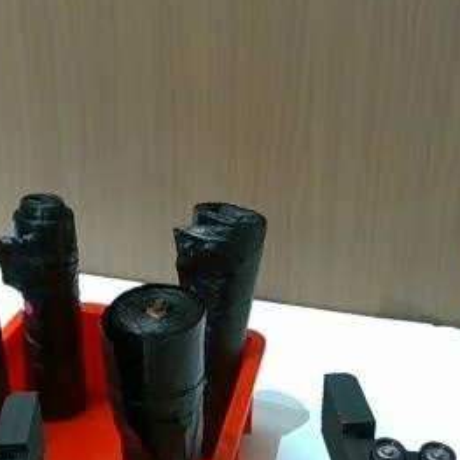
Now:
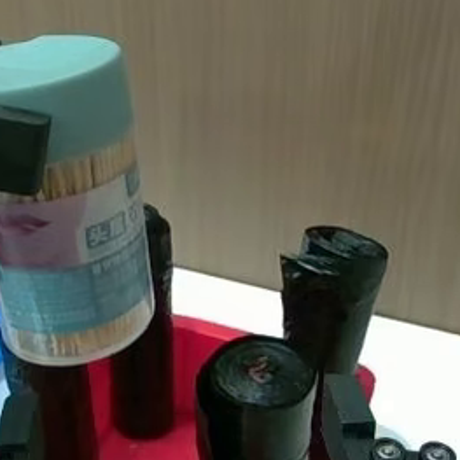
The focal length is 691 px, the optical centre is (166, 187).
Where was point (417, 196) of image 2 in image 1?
[297, 186]
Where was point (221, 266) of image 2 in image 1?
[126, 268]
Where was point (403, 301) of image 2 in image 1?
[293, 284]
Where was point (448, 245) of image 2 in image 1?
[327, 229]
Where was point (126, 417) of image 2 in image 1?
[41, 399]
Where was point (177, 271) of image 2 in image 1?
[85, 276]
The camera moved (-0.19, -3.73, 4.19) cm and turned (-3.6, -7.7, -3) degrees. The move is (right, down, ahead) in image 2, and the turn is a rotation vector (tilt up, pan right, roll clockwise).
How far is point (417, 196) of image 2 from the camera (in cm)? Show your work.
Match in image 1: (297, 186)
Lens distortion: small
With the camera's turn undone = (297, 186) rotated by (3.6, 7.7, 3) degrees = (398, 151)
Shift in y = 151 - 196 = -45 px
Pixels from centre = 151 - 187 = -36 px
Depth = (focal length * move down - pixels from centre * move ahead) / shift = (691 * (-3.73) - (-36) * 4.19) / (-45) = (-2577.43 - (-150.84)) / (-45) = -2426.59 / (-45) = 53.9 cm
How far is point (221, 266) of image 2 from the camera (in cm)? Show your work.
Match in image 1: (126, 268)
Lens distortion: small
With the camera's turn undone = (126, 268) rotated by (3.6, 7.7, 3) degrees = (216, 224)
Shift in y = 224 - 266 = -42 px
Pixels from centre = 224 - 187 = 37 px
Depth = (focal length * move down - pixels from centre * move ahead) / shift = (691 * (-3.73) - 37 * 4.19) / (-42) = (-2577.43 - 155.03) / (-42) = -2732.46 / (-42) = 65.1 cm
